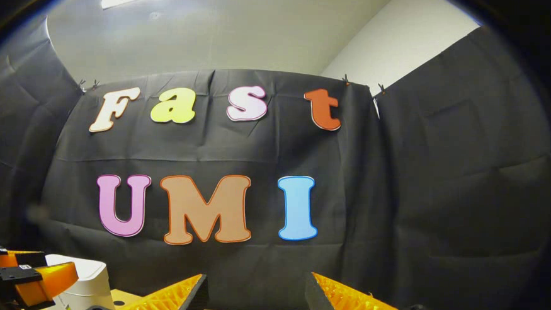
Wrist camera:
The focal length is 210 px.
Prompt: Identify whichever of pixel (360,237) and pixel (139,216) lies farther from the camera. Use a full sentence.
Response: Comparing pixel (360,237) with pixel (139,216), the object at greater depth is pixel (360,237).

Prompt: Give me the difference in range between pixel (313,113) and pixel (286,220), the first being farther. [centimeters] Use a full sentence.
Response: The additional distance from the camera to pixel (313,113), beyond pixel (286,220), is 28.7 cm.

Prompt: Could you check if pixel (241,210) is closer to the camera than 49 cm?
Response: No.

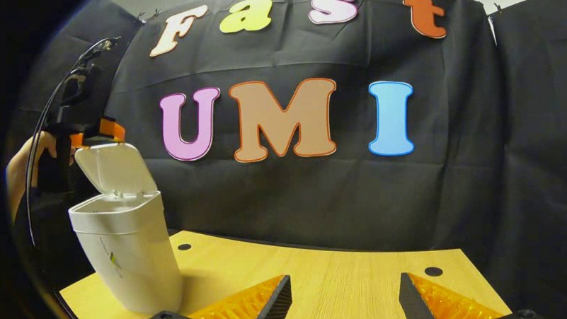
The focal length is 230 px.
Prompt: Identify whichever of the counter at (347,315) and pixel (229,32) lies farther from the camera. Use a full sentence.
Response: Comparing the counter at (347,315) with pixel (229,32), the object at greater depth is pixel (229,32).

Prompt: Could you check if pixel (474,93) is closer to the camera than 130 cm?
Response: Yes.

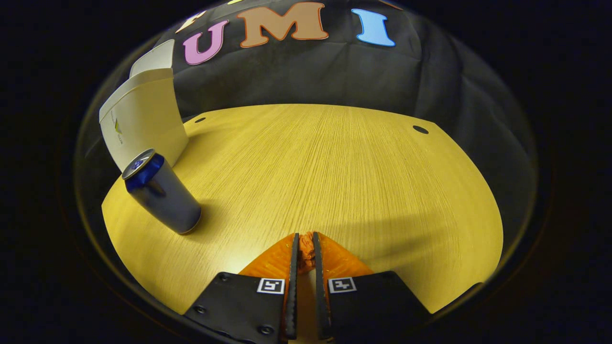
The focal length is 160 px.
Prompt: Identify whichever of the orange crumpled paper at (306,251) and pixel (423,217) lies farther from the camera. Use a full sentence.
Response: Comparing the orange crumpled paper at (306,251) with pixel (423,217), the object at greater depth is pixel (423,217).

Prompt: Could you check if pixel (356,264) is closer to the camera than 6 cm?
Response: No.

